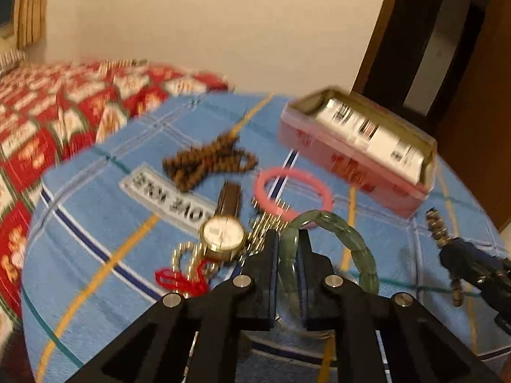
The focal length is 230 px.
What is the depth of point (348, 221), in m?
0.208
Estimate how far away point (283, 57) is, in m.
1.184
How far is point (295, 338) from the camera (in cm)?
12.0
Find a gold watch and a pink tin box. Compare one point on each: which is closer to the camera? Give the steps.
Gold watch: pixel (223, 234), depth ≈ 15.6 cm
Pink tin box: pixel (301, 132), depth ≈ 25.9 cm
Comparison: 15.6 < 25.9
Answer: gold watch
